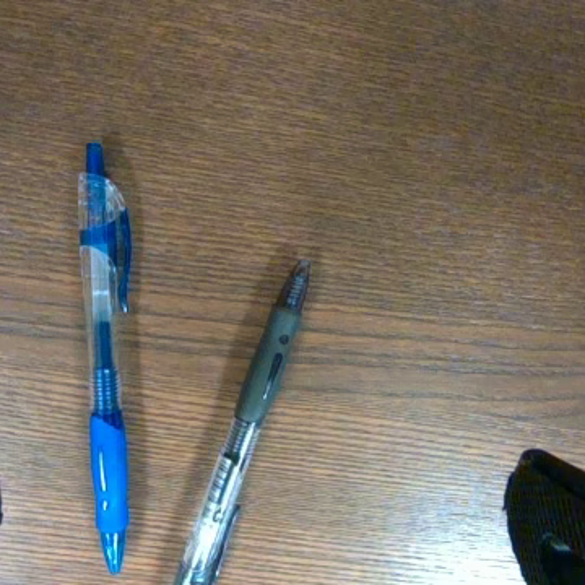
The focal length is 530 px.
### Which vertical direction in the frame gets the grey pen near (215, 525) over to the blue pen near (106, 249)?
Up

### From the camera's view, compared with the grey pen near (215, 525), is the blue pen near (106, 249) right or left?
Left

### Would the gripper fingertips undershoot the grey pen near (215, 525) given a forward move of 3 centimetres?
Yes

